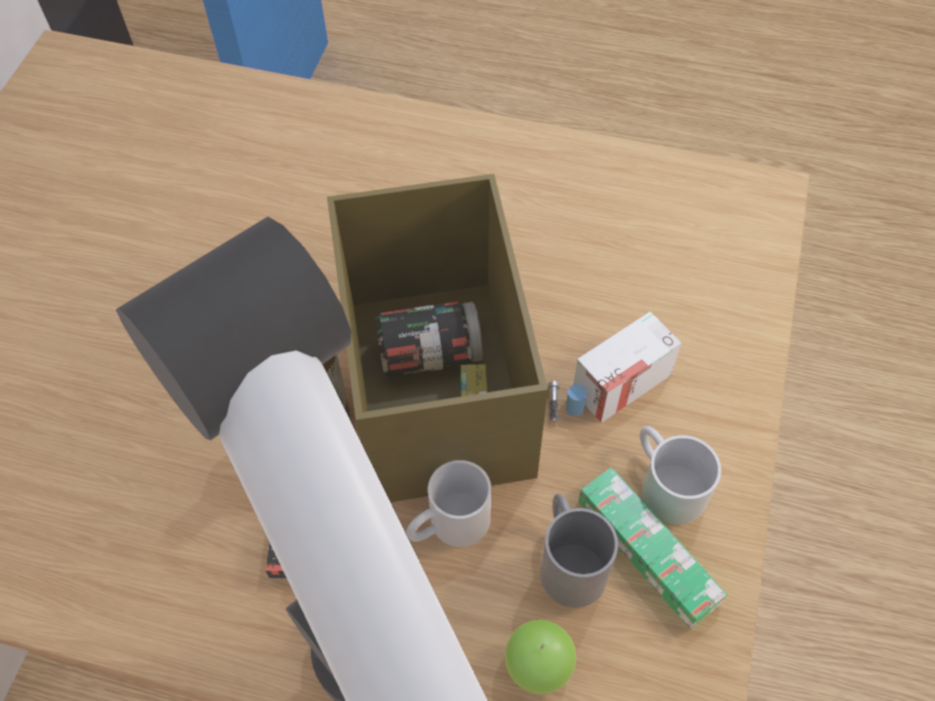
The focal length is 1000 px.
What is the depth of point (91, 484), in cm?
122.4
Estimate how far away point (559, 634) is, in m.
1.06
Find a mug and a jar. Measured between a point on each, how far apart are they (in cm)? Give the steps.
Mug: at (456, 498), depth ≈ 120.5 cm
Jar: at (429, 338), depth ≈ 123.7 cm
Gap in the image plane ≈ 19.7 cm
Depth gap = 123.7 − 120.5 = 3.2 cm
Distance = √(gap in the image plane² + depth gap²) = √(19.7² + 3.2²) = 20.0 cm
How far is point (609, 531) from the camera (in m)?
1.09
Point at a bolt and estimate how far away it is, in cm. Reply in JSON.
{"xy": [553, 400], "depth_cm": 126.6}
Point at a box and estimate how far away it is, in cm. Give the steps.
Pixel: (654, 549)
Opposite edges: (593, 480), (709, 613)
Apparent span = √((709 − 593)² + (613 − 480)²) = 176 px
Real span ≈ 19.5 cm
Depth = focal length × real span ÷ apparent span = 1000 × 19.5 ÷ 176 = 110.8 cm
